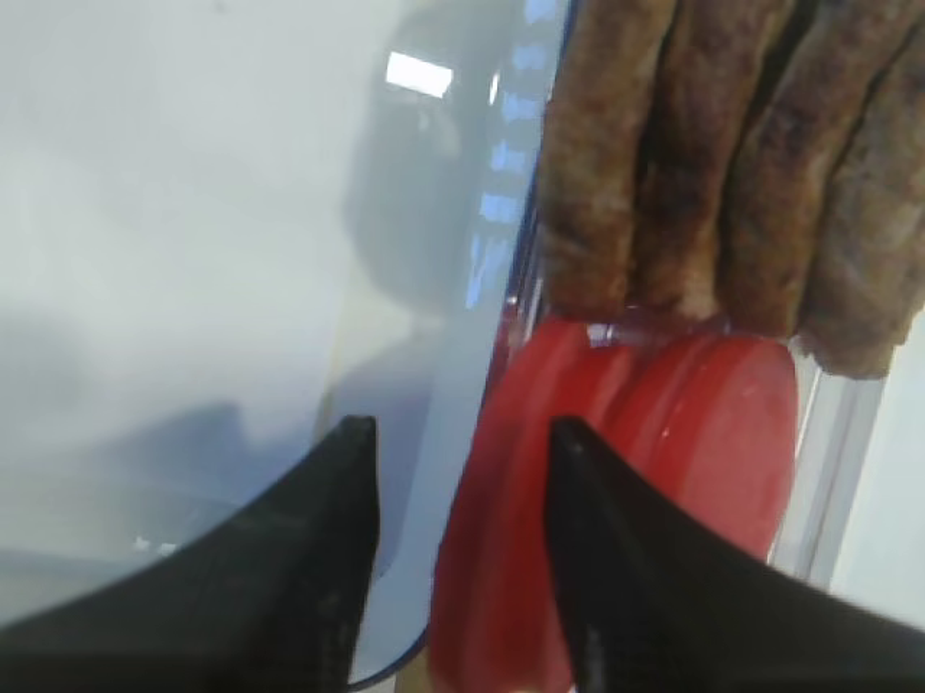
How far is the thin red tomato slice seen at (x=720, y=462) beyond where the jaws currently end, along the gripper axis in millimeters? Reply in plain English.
Only counting the approach direction, the thin red tomato slice seen at (x=720, y=462) is forward of the fingertip plane by 33 mm.
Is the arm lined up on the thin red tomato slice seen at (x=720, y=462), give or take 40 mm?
Nope.
